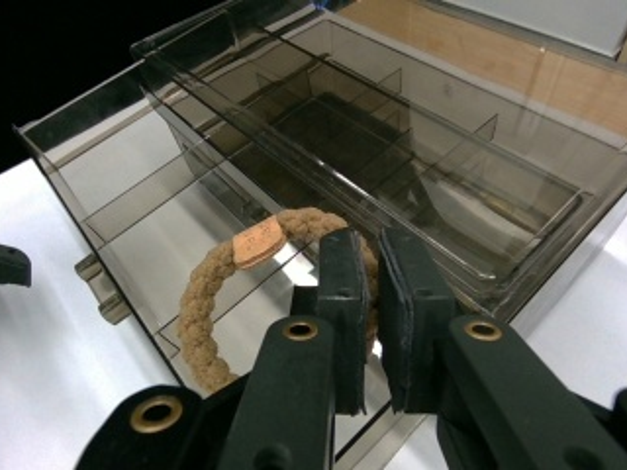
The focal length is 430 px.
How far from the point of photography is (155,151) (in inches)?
12.13

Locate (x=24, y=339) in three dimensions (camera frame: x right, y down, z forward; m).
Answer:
(-0.174, 0.063, 0.262)

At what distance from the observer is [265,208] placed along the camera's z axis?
0.20m

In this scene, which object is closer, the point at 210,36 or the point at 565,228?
the point at 565,228

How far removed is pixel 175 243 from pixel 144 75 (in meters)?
0.11

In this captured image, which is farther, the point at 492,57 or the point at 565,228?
the point at 492,57

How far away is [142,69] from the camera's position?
24.2 cm

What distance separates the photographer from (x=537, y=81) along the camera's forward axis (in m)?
0.20

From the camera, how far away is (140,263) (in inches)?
11.21

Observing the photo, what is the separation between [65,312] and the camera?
270 mm

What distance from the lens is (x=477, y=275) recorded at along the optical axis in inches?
4.69

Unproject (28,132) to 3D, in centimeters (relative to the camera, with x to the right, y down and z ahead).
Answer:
(-14.5, -5.3, 22.2)

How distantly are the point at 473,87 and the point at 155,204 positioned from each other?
0.585 feet

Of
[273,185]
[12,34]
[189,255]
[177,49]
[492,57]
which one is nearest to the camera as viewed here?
[273,185]

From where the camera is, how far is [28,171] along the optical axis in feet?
1.19

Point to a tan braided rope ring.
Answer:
[210,284]

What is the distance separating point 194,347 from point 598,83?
195mm

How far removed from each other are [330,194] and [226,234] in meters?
0.15

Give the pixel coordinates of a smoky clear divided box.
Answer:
[522,147]
